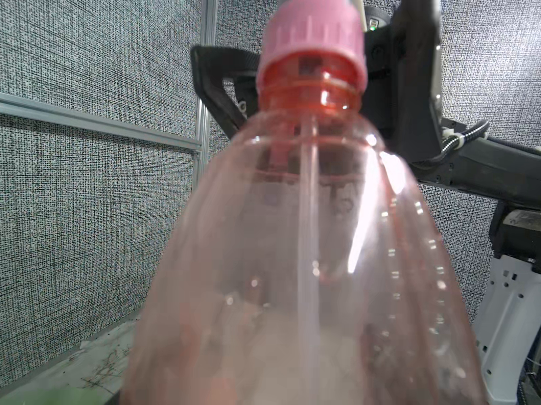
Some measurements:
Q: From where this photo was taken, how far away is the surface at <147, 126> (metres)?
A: It's roughly 0.605 metres from the lens.
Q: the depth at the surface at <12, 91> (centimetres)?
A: Estimated at 36.6 centimetres.
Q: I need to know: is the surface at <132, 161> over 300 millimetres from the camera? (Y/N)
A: Y
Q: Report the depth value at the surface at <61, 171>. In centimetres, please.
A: The surface at <61, 171> sits about 44.3 centimetres away.
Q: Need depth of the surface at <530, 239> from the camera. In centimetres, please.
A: About 27.2 centimetres from the camera.
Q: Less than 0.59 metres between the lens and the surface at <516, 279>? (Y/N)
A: Y
